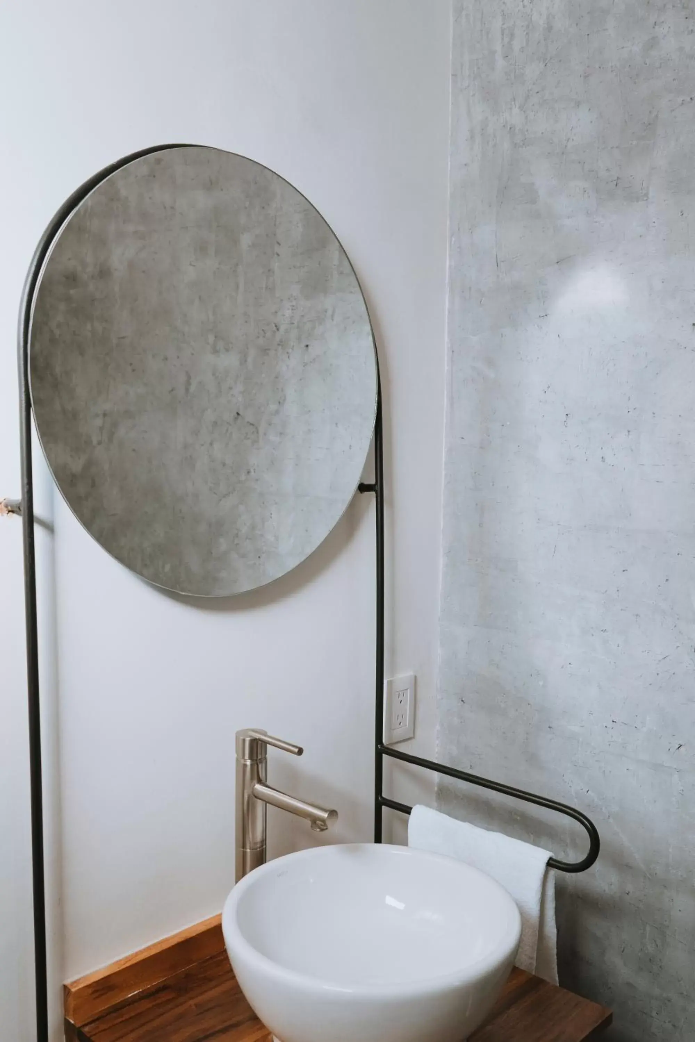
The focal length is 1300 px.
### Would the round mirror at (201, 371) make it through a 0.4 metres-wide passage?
No

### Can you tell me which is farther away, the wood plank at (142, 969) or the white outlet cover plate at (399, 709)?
white outlet cover plate

